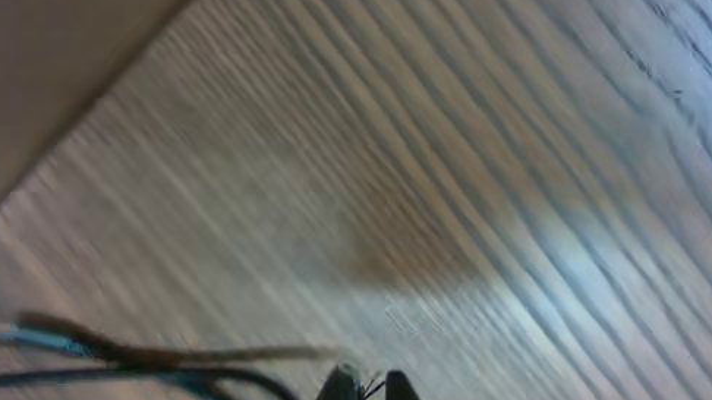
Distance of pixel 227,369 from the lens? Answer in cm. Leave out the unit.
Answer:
18.0
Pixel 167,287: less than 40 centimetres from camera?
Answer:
Yes
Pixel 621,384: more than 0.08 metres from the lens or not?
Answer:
Yes
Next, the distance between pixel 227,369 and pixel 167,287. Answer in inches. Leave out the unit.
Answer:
1.5
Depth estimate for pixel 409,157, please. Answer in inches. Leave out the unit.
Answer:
6.0
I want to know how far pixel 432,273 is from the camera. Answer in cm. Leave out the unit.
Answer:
15.8
